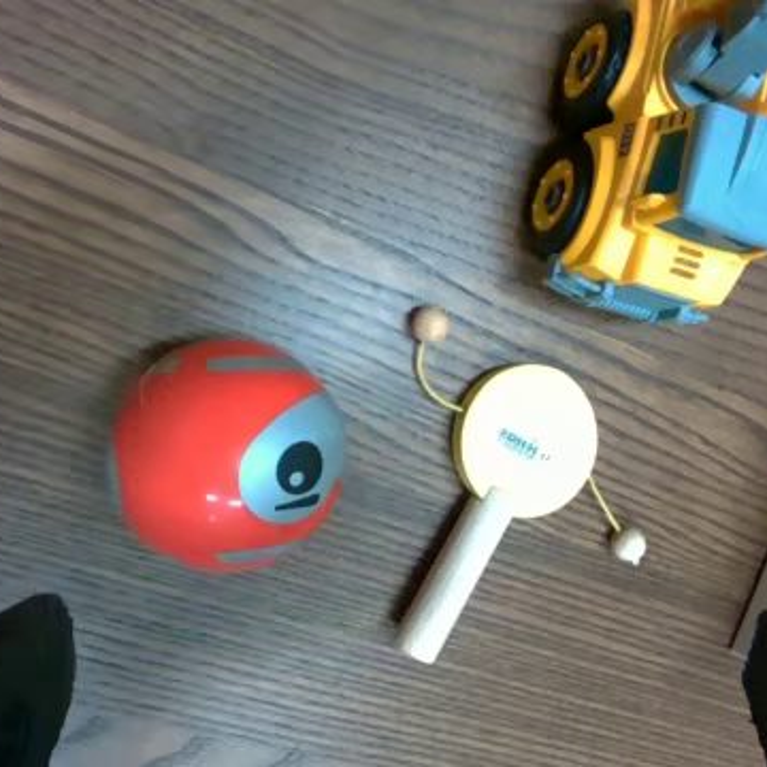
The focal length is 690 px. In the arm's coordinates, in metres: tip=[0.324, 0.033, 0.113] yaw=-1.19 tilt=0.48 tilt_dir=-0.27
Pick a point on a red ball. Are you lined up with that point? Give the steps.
Red ball: at (229, 435)
Spot straight below the gripper: (319, 501)
Offset right in the picture ≈ -0.020 m
Offset up in the picture ≈ 0.017 m
Picture right, in the arm's axes = (cos(yaw), sin(yaw)) = (cos(-1.19), sin(-1.19)) = (0.372, -0.928)
Picture up, in the arm's axes = (-sin(yaw), cos(yaw)) = (0.928, 0.372)
Move = offset right · picture right + offset up · picture up = -0.020 · (0.372, -0.928) + 0.017 · (0.928, 0.372) = (0.008, 0.025) m
Target = tip + move = (0.324, 0.033) + (0.008, 0.025) = (0.332, 0.058) m
Distance to move = √(0.008² + 0.025²) = 0.026 m
Lined up (within 0.02 m)? 0.026 ≥ 0.02, so no
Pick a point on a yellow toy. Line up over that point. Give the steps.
Yellow toy: at (674, 190)
Spot straight below the gripper: (319, 501)
Offset right in the picture ≈ 0.090 m
Offset up in the picture ≈ 0.077 m
Picture right, in the arm's axes = (cos(yaw), sin(yaw)) = (cos(-1.19), sin(-1.19)) = (0.372, -0.928)
Picture up, in the arm's axes = (-sin(yaw), cos(yaw)) = (0.928, 0.372)
Move = offset right · picture right + offset up · picture up = 0.090 · (0.372, -0.928) + 0.077 · (0.928, 0.372) = (0.105, -0.055) m
Target = tip + move = (0.324, 0.033) + (0.105, -0.055) = (0.429, -0.022) m
Distance to move = √(0.105² + (-0.055)²) = 0.119 m
Lined up before the move (within 0.02 m)? 0.119 ≥ 0.02, so no
